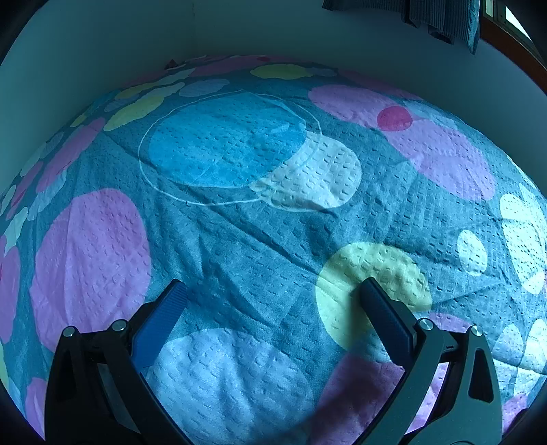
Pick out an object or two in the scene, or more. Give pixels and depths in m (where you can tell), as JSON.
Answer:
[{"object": "blue bedspread", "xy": [259, 240], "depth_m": 0.112}, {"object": "dark curtain", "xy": [444, 17]}, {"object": "pale wall", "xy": [239, 30]}]

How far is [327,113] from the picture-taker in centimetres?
18.6

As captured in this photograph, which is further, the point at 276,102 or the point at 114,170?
the point at 276,102

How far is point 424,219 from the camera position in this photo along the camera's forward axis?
0.373 ft

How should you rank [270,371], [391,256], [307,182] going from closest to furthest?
1. [270,371]
2. [391,256]
3. [307,182]

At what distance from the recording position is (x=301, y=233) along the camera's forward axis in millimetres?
113

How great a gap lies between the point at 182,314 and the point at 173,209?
67 millimetres

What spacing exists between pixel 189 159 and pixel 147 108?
18.8 centimetres

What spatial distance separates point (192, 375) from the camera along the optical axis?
74 mm

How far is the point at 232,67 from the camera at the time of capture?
326 millimetres

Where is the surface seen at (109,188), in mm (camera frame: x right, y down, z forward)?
(-145, -30, 142)

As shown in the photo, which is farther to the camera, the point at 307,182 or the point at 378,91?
the point at 378,91

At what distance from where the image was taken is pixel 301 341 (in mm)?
83

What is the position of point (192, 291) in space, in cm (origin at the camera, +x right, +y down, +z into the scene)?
(-4.1, 3.5, 9.9)

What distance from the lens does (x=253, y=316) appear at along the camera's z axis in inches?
3.58

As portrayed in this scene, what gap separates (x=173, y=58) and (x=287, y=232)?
2.819 ft

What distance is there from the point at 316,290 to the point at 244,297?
0.113 feet

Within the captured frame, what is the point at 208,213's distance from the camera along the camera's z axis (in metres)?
0.123
